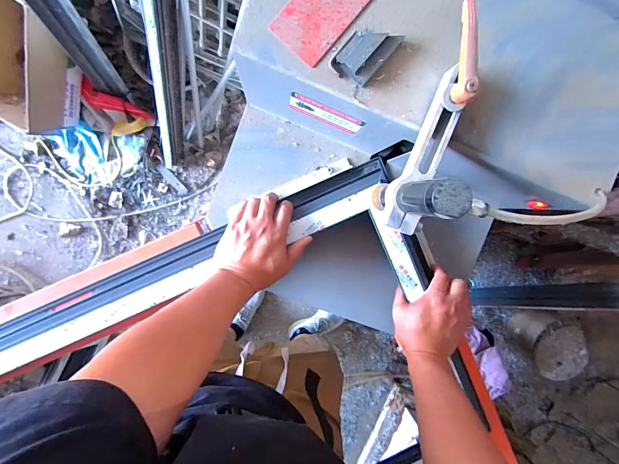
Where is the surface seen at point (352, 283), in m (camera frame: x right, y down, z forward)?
(0.081, 0.097, 0.619)

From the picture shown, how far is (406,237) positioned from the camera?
548mm

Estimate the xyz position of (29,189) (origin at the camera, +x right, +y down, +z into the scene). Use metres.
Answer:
(-1.080, -0.162, 1.274)

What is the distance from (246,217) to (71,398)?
12.35 inches

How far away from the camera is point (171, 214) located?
132.3 cm

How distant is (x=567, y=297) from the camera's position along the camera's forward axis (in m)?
1.086

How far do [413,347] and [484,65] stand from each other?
1.331 ft

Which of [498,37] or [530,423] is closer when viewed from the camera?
[498,37]

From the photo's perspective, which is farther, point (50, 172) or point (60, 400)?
point (50, 172)

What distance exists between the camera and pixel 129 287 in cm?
53.8

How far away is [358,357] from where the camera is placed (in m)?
1.465

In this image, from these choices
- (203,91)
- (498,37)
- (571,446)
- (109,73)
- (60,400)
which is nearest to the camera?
(60,400)

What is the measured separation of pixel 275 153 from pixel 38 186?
121.1 cm

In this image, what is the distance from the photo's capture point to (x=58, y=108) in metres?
1.108

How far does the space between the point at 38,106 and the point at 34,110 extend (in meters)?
0.017

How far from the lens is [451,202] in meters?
0.289

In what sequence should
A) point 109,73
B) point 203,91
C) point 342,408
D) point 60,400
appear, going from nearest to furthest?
point 60,400 < point 109,73 < point 203,91 < point 342,408

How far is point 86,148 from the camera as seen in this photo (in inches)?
49.29

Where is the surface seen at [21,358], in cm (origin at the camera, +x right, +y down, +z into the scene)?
(-45.2, 19.8, 51.9)

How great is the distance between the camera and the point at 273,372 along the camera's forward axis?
0.624 metres

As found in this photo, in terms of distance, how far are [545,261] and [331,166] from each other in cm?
154.9

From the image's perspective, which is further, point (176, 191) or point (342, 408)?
point (342, 408)

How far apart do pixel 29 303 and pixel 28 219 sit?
37.12 inches
